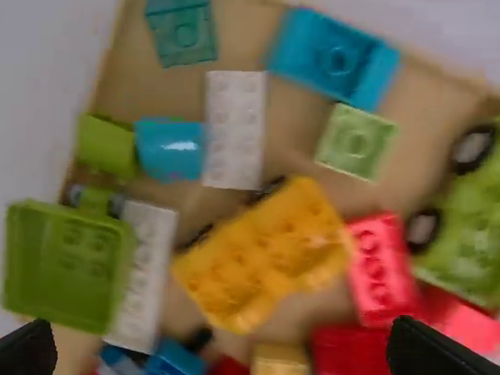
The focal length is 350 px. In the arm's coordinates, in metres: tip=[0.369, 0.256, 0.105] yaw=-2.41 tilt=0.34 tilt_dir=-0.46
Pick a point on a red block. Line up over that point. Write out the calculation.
Red block: at (385, 292)
Where the gripper would land: (245, 246)
Error right in the image ≈ 0.082 m
Error up in the image ≈ -0.030 m
Image right, in the arm's axes = (cos(yaw), sin(yaw)) = (cos(-2.41), sin(-2.41)) = (-0.744, -0.668)
Image up, in the arm's axes = (-sin(yaw), cos(yaw)) = (0.668, -0.744)
Move = error right · image right + error up · image up = 0.082 · (-0.744, -0.668) + (-0.030) · (0.668, -0.744) = (-0.081, -0.032) m
New position = tip + move = (0.369, 0.256) + (-0.081, -0.032) = (0.288, 0.224) m
Distance to move = √((-0.081)² + (-0.032)²) = 0.087 m
Lined up before moving (within 0.02 m)? 0.087 ≥ 0.02, so no
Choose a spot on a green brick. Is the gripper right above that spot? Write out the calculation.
Green brick: at (355, 142)
Where the gripper would land: (245, 246)
Error right in the image ≈ 0.056 m
Error up in the image ≈ 0.055 m
Image right, in the arm's axes = (cos(yaw), sin(yaw)) = (cos(-2.41), sin(-2.41)) = (-0.744, -0.668)
Image up, in the arm's axes = (-sin(yaw), cos(yaw)) = (0.668, -0.744)
Move = error right · image right + error up · image up = 0.056 · (-0.744, -0.668) + 0.055 · (0.668, -0.744) = (-0.005, -0.078) m
New position = tip + move = (0.369, 0.256) + (-0.005, -0.078) = (0.364, 0.178) m
Distance to move = √((-0.005)² + (-0.078)²) = 0.078 m
Lined up (within 0.02 m)? 0.078 ≥ 0.02, so no
